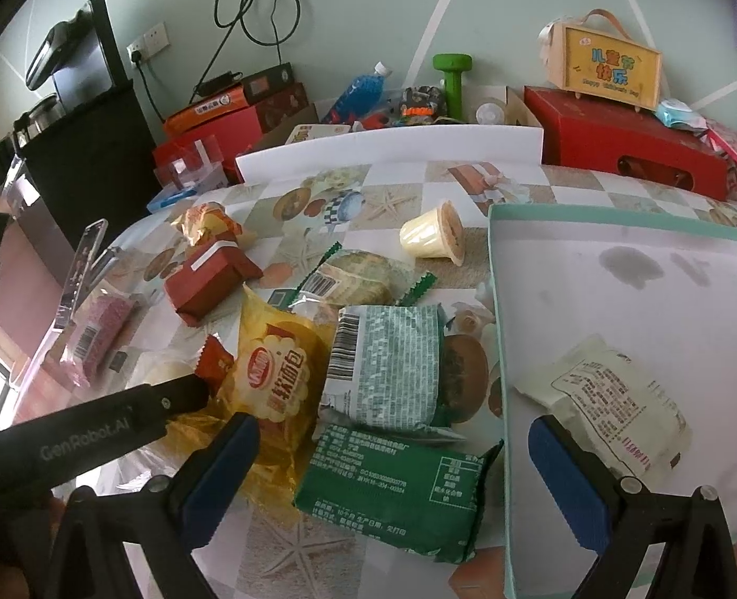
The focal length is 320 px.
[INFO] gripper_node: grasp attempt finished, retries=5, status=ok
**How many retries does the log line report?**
5 retries

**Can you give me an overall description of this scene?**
A black two-jawed gripper reaches over a table covered with a patterned cloth, where several wrapped snack packets are scattered. A white tray with a pale green rim sits on the right with one packet in it. Behind them are red boxes, a blue bottle, a green dumbbell-shaped object and some cables against a pale green wall.

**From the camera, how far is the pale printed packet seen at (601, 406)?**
I'd estimate 10.7 cm.

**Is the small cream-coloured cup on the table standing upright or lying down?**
The small cream-coloured cup is lying on its side.

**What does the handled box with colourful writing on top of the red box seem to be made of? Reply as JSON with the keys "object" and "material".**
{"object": "handled box with colourful writing", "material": "wood or cardboard"}

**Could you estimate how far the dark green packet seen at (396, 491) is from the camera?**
It's roughly 10.4 cm from the lens.

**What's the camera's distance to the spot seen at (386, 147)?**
The depth is 35.3 cm.

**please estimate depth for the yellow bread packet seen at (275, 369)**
That's 13.2 cm.

